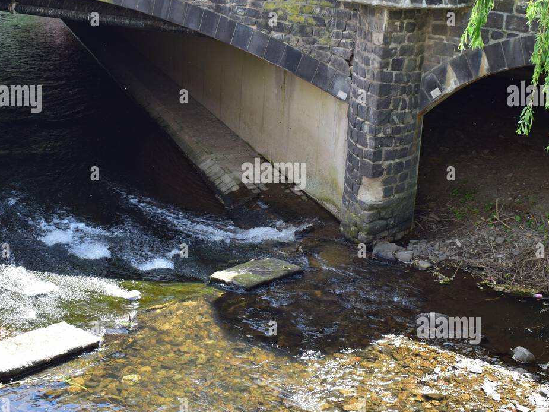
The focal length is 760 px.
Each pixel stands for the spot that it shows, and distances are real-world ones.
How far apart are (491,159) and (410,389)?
499 centimetres

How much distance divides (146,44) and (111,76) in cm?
104

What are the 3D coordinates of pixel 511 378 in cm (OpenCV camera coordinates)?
(208, 151, 669)

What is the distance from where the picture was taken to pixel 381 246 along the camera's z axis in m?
9.14

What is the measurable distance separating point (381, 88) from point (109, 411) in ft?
15.5

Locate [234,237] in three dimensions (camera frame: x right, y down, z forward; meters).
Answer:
(-0.51, 0.41, 9.78)

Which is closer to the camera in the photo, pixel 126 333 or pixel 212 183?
pixel 126 333

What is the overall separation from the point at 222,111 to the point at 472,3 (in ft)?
18.7

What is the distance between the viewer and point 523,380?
668 centimetres

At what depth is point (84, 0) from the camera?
439 inches

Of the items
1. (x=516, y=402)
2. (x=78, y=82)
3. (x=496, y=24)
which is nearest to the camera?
(x=516, y=402)

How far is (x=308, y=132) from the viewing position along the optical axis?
10.5 metres

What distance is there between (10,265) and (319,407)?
424 centimetres

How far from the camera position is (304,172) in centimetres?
1076

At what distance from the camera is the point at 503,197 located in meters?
9.81

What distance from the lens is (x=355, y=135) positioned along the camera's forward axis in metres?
9.04

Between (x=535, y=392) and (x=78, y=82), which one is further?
(x=78, y=82)

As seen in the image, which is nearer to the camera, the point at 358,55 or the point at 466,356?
the point at 466,356

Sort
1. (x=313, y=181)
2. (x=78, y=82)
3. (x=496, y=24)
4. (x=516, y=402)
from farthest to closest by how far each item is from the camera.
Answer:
1. (x=78, y=82)
2. (x=313, y=181)
3. (x=496, y=24)
4. (x=516, y=402)

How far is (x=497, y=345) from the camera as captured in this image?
23.8 ft

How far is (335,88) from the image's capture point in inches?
361

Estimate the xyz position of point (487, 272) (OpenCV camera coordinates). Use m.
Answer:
(2.42, 0.75, 8.66)

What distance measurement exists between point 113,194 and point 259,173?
7.05 feet
